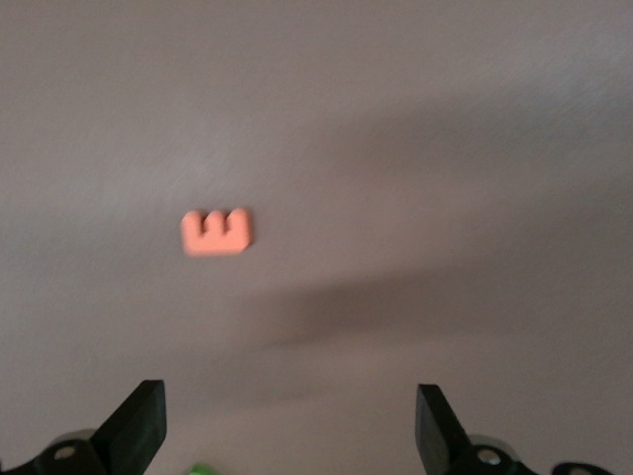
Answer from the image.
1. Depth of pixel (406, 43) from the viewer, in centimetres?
20.1cm
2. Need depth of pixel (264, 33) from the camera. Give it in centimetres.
20.3cm
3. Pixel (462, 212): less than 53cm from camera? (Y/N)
Y
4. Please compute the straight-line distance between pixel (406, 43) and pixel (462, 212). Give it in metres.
0.085m
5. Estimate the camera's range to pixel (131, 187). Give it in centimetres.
21.9cm
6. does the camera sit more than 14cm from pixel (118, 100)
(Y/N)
Y
